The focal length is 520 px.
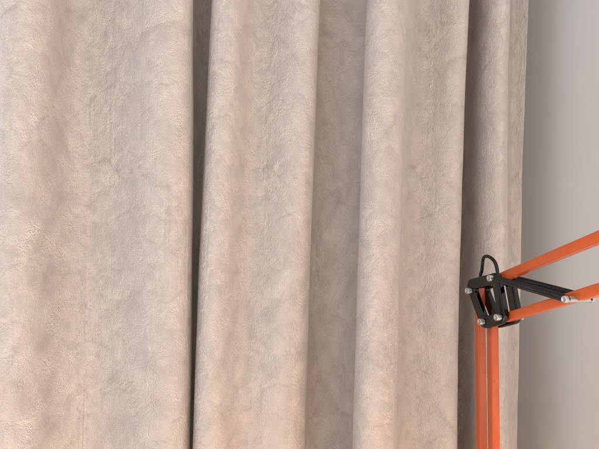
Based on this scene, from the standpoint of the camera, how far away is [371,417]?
0.58 m

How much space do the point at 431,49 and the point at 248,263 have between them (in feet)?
1.19

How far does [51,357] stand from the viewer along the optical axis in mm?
549

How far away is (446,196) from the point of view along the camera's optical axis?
651 millimetres

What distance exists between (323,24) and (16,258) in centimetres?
46

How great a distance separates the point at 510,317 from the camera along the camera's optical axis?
48cm

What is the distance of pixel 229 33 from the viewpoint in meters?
0.58

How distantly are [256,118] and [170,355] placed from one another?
0.29m

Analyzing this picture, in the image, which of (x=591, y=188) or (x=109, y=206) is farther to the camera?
(x=591, y=188)

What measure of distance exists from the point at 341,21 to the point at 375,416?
495 millimetres

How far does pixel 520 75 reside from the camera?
66cm

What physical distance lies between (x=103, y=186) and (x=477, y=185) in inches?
18.2

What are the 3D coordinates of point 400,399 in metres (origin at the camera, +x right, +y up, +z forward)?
(0.13, -0.22, 0.65)

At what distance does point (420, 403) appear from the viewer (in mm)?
653

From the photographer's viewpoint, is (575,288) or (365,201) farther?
(575,288)

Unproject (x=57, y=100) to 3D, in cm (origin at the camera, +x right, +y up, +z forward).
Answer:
(-26, 13, 55)

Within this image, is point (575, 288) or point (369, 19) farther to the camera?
point (575, 288)

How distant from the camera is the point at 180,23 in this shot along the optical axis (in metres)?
0.57

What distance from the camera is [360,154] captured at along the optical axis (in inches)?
26.8

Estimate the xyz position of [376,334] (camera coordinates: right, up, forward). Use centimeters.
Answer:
(9, -12, 58)

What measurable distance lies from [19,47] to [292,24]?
292 millimetres
